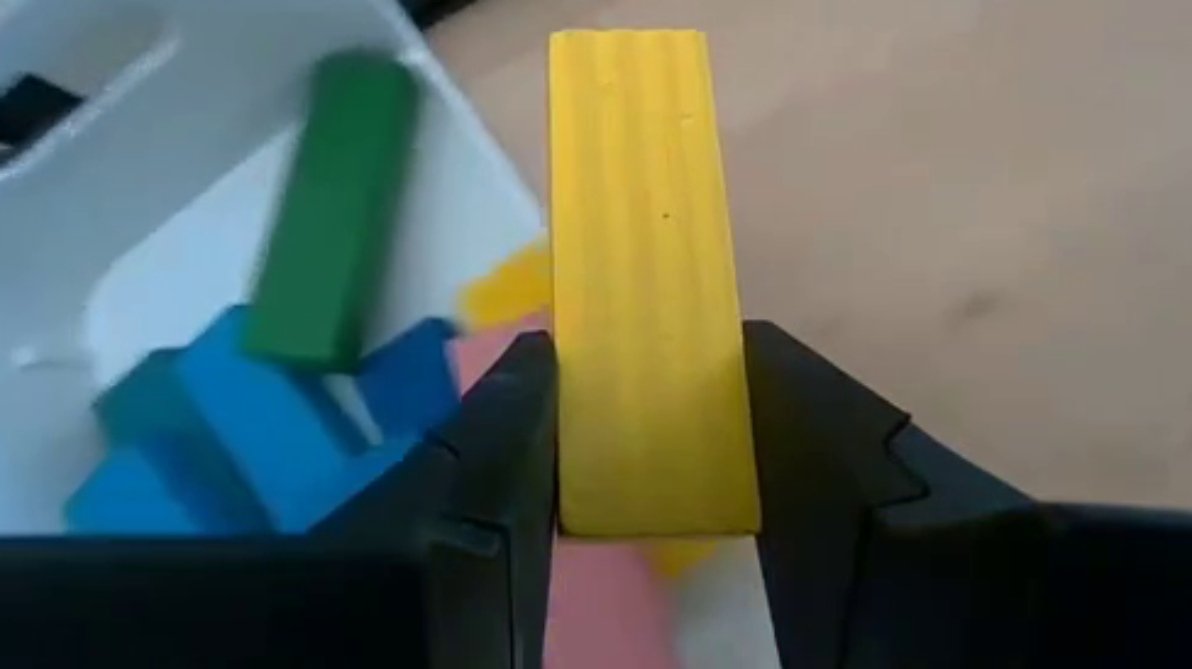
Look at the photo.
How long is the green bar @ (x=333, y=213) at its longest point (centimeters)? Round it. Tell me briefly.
Best guess, 8cm.

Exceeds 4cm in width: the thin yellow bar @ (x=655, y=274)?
No

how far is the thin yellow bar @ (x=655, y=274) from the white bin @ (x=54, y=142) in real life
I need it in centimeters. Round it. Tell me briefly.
14cm

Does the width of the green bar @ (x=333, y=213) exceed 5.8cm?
No

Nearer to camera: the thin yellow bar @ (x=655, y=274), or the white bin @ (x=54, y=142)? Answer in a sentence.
The nearer one is the thin yellow bar.

